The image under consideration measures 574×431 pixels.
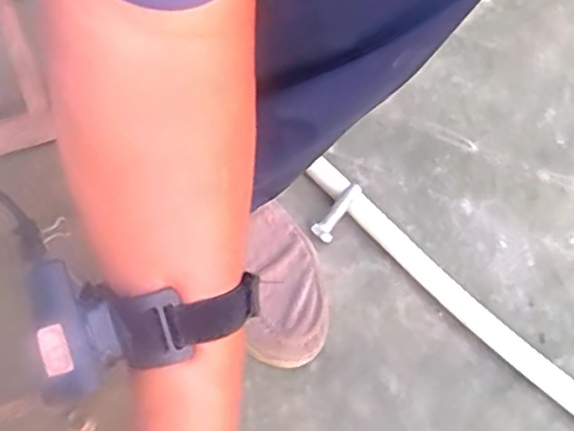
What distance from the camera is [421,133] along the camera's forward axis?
676 millimetres

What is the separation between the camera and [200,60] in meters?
0.287

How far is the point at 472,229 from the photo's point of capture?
0.622 meters

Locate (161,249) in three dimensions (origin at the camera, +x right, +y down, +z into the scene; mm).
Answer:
(-57, 16, 310)

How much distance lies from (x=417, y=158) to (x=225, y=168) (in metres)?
0.387

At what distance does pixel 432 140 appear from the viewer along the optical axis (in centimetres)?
67.2

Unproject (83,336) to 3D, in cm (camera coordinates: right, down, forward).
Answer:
(-10.0, 5.9, 33.3)

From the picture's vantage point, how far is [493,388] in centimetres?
54.7

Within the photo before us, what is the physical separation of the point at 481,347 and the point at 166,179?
0.360 meters

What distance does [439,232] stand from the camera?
2.033 feet

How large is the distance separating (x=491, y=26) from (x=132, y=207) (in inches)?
22.73

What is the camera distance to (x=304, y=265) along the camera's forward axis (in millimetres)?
566

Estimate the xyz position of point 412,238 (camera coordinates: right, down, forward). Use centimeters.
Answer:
(11.2, 2.1, 61.1)

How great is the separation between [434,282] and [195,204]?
329 millimetres

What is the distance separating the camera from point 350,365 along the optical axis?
55.1 cm

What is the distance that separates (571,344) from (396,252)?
161 mm

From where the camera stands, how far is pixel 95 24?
273 mm
